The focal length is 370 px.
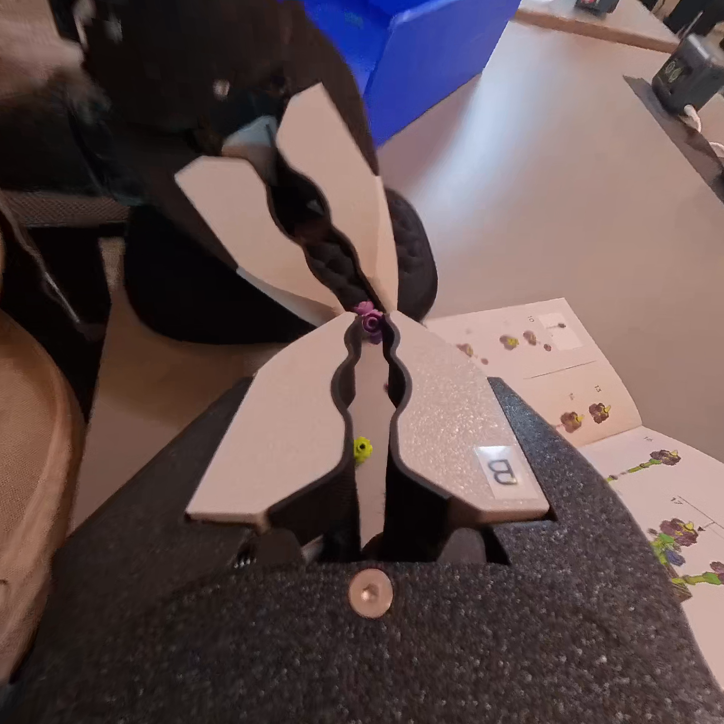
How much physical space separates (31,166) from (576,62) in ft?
2.074

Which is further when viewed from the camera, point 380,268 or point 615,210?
point 615,210

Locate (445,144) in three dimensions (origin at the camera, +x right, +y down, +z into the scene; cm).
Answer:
(8.1, -20.8, 33.1)

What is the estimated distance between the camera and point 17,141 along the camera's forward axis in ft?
0.623

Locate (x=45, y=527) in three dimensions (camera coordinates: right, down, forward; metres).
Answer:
(-0.146, 0.075, 0.182)

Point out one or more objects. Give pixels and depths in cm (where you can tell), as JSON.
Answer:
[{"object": "blue bin", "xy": [413, 0]}, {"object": "open instruction booklet", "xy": [602, 448], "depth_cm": 21.1}]

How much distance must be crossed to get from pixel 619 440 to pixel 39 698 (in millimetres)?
256

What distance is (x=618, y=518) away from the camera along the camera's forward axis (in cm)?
6.4

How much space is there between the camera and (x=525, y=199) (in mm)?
315

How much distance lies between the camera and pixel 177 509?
6.7 centimetres

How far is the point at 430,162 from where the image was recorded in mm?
315

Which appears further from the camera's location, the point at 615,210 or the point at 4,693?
the point at 615,210

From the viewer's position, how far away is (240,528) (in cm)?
6.5

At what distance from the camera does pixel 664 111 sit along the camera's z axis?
0.451m

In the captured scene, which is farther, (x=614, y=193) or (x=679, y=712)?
(x=614, y=193)

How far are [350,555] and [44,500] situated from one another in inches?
5.77

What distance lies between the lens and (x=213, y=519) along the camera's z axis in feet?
0.217

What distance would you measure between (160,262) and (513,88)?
17.48 inches
